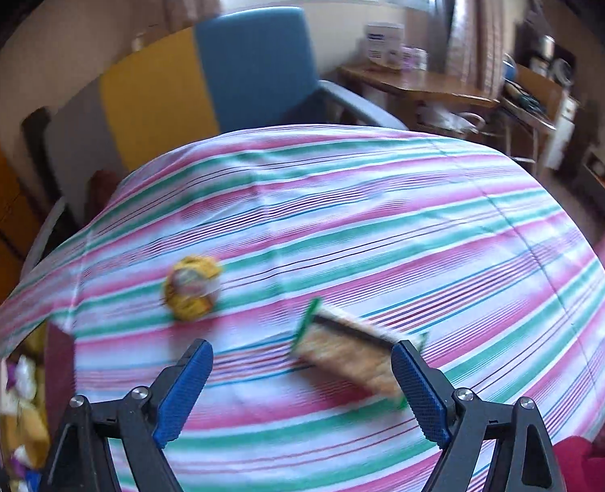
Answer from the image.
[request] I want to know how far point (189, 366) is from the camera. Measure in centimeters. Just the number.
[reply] 8.3
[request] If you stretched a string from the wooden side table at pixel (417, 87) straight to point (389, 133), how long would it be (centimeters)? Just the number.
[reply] 42.9
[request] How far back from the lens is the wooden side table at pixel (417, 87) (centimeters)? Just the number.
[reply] 61.8
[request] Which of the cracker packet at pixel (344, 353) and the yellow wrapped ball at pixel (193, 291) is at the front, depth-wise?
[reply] cracker packet
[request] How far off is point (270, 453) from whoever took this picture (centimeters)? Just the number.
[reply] 13.9
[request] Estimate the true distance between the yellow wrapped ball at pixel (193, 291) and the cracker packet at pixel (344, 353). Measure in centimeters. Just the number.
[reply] 13.7
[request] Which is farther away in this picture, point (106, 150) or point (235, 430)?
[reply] point (106, 150)
